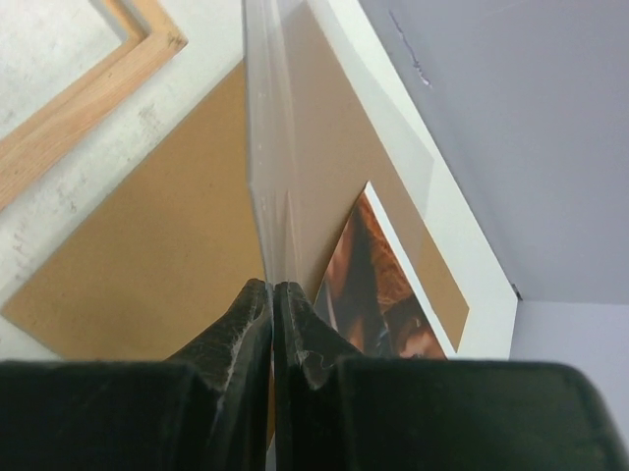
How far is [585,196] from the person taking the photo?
55.6 centimetres

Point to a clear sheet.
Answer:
[269, 167]

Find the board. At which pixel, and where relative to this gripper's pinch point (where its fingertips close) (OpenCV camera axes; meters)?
[151,255], offset (-0.074, -0.007, 0.079)

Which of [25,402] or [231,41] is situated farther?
[231,41]

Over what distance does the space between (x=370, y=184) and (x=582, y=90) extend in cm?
24.7

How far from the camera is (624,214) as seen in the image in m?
0.557

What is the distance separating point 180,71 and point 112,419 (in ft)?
0.843

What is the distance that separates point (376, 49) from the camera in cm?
43.0

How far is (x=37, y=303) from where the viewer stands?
182 mm

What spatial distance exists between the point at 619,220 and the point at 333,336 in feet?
2.004

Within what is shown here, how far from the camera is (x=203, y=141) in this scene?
25.9 centimetres

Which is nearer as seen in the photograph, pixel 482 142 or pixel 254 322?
pixel 254 322

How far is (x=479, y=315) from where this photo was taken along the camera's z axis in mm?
591

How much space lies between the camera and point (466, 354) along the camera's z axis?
54.7 centimetres

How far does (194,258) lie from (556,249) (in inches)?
23.03

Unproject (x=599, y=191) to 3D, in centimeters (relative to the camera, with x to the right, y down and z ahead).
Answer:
(34.5, -5.3, 54.4)

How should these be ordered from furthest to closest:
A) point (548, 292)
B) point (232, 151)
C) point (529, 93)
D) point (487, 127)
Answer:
1. point (548, 292)
2. point (487, 127)
3. point (529, 93)
4. point (232, 151)

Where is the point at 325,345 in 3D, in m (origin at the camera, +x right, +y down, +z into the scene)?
(0.002, 0.022, 0.087)

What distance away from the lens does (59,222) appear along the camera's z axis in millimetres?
193
